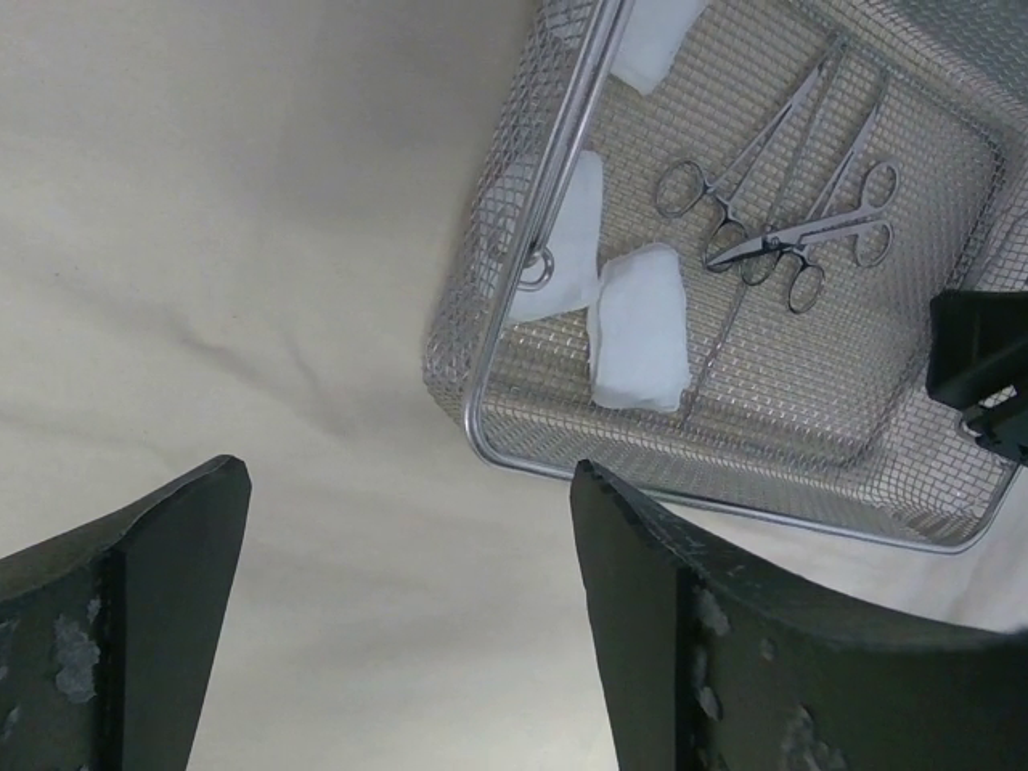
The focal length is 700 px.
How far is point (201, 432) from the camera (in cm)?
28.7
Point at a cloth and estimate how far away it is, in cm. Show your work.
Position in the image: (638, 314)
Edges: (633, 252), (642, 407)
Apparent span = sqrt((642 - 633)^2 + (407 - 252)^2) = 155 px
Real span ≈ 7.6 cm
Depth = focal length * real span / apparent span = 700 * 7.6 / 155 = 34.3 cm
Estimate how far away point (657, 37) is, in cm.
28.9
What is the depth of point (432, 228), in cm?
29.3
